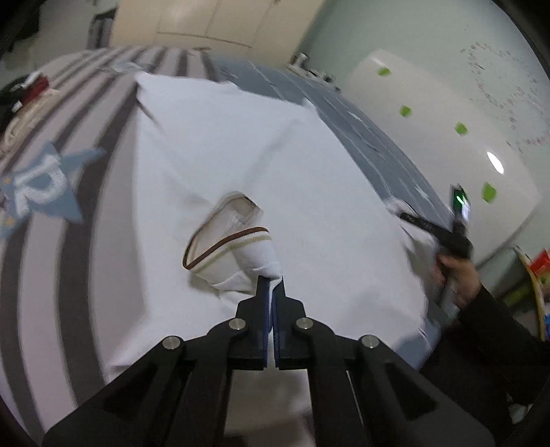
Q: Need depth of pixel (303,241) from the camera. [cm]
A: Somewhere near 27.0 cm.
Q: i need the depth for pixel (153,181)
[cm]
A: Approximately 23.1 cm.
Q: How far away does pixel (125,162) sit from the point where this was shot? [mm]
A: 230 mm.
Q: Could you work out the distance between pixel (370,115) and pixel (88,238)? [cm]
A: Looks like 155.9 cm.
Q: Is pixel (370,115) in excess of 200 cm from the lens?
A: no
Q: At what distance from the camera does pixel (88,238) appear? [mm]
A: Roughly 158 mm.
